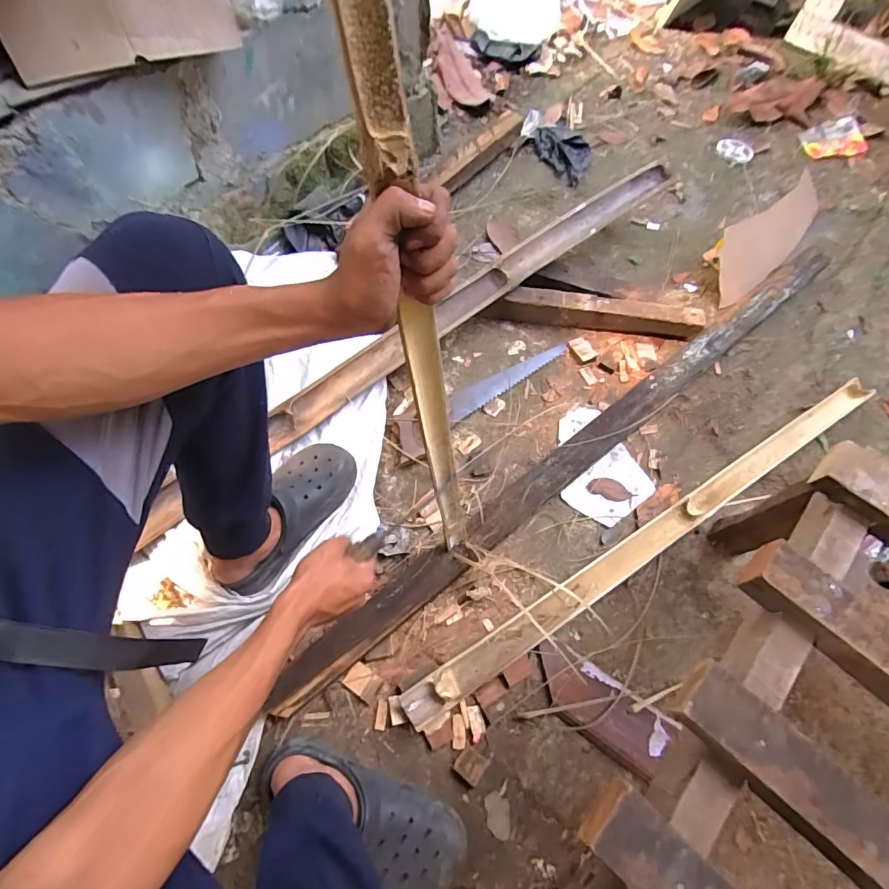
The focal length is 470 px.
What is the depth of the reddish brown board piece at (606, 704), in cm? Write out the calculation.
Endpoints: (539, 662), (660, 759)
Actual size ≈ 22.7 cm
Size in the image = √((660 - 539)² + (759 - 662)²) = 155 px
Distance = focal length · actual size / size in the image = 470 · 22.7 / 155 = 68.8 cm
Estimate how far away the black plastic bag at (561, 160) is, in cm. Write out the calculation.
Endpoints: (537, 127), (586, 169)
Actual size ≈ 17.2 cm
Size in the image = √((586 - 537)² + (169 - 127)²) = 65 px
Distance = focal length · actual size / size in the image = 470 · 17.2 / 65 = 124.4 cm
